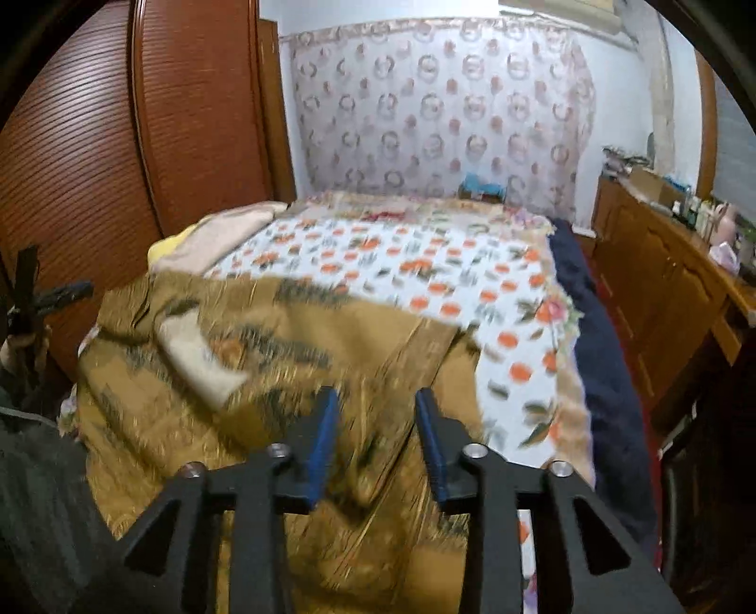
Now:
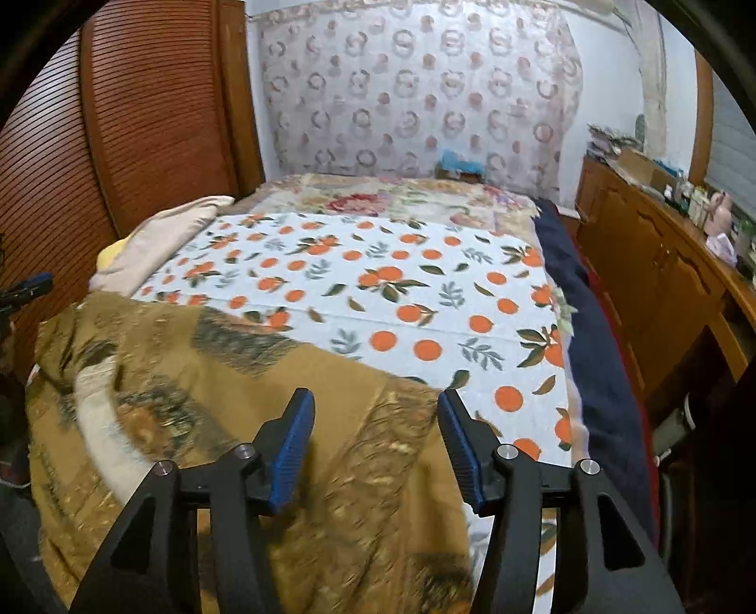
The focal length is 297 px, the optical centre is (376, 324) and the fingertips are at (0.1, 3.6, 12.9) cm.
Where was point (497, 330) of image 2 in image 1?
[500, 300]
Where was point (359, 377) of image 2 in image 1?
[405, 315]
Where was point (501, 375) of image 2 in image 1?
[503, 326]
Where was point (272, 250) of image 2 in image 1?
[328, 246]
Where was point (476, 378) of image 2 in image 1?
[484, 327]
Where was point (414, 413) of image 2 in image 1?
[441, 335]
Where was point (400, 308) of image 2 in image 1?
[430, 285]
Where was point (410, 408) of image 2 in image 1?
[439, 330]
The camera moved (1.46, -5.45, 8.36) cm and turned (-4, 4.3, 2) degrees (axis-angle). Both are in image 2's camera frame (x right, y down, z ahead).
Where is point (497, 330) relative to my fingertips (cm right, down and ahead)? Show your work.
In image 1: (500, 300)
Lens distortion: small
With the camera's turn undone = (500, 300) rotated by (4, -4.3, -2) degrees = (474, 276)
Parallax in y = 276 − 330 = -54 px
Pixels from centre = 276 − 324 = -48 px
Depth = (focal length × move down − pixels from centre × move ahead) ÷ parallax = (297 × (-5.45) − (-48) × 8.36) ÷ (-54) = (-1618.65 − (-401.28)) ÷ (-54) = -1217.37 ÷ (-54) = 22.5 cm
Right of the camera ≈ 9.8 cm
Down from the camera ≈ 0.5 cm
Offset = (right, down, depth) − fingertips = (9.8, 0.5, 22.5) − (0.1, 3.6, 12.9) = (9.7, -3.1, 9.6) cm
Between the fingers? no
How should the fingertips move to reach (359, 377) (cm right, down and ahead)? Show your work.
In image 1: (405, 315)
Lens distortion: small
With the camera's turn undone = (405, 315) rotated by (4, -4.3, -2) degrees = (382, 294)
Parallax in y = 294 − 377 = -83 px
Pixels from centre = 294 − 324 = -30 px
Depth = (focal length × move down − pixels from centre × move ahead) ÷ parallax = (297 × (-5.45) − (-30) × 8.36) ÷ (-83) = (-1618.65 − (-250.8)) ÷ (-83) = -1367.85 ÷ (-83) = 16.5 cm
Right of the camera = (x − centre x) × depth ÷ focal length = (359 − 376) × 16.5 ÷ 297 = -0.9 cm
Down from the camera = (y − centre y) × depth ÷ focal length = (377 − 324) × 16.5 ÷ 297 = 2.9 cm
Offset = (right, down, depth) − fingertips = (-0.9, 2.9, 16.5) − (0.1, 3.6, 12.9) = (-1.0, -0.7, 3.6) cm
Between the fingers? no
